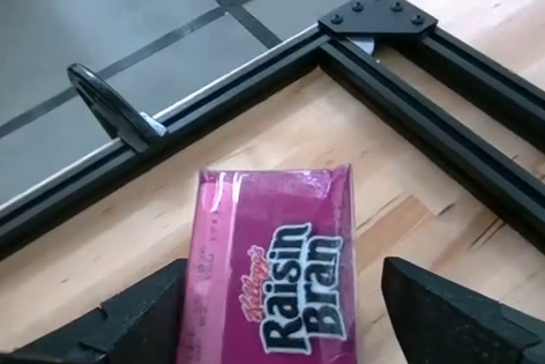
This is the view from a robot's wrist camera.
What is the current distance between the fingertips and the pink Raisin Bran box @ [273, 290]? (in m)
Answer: 0.019
